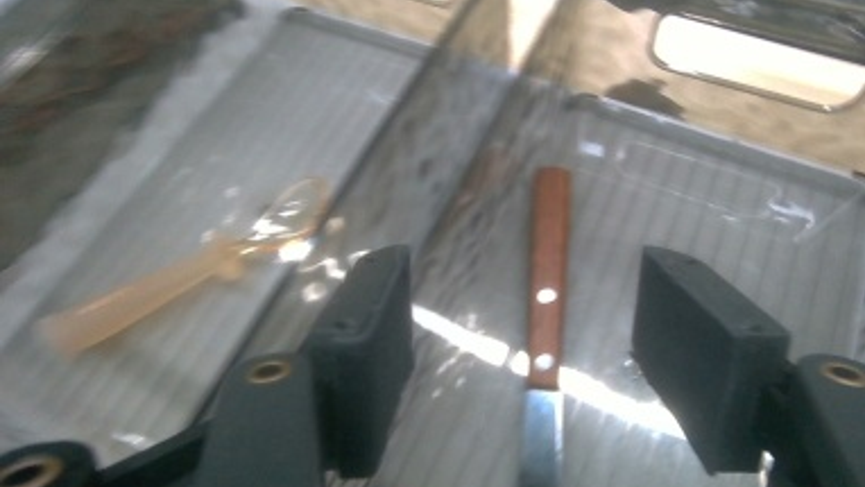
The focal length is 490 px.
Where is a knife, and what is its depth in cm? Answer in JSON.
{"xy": [542, 449], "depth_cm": 18.4}
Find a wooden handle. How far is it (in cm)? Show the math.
Location: (551, 182)
Edge pixels: (543, 388), (553, 169)
Span in pixels = √((553 − 543)² + (388 − 169)²) = 219 px
True span ≈ 9.7 cm
Distance from the camera = focal length × true span / span in pixels = 490 × 9.7 / 219 = 21.7 cm
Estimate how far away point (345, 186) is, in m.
0.155
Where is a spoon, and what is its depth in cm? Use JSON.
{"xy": [78, 327], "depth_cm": 20.5}
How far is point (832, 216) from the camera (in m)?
0.221
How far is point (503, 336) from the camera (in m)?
0.207
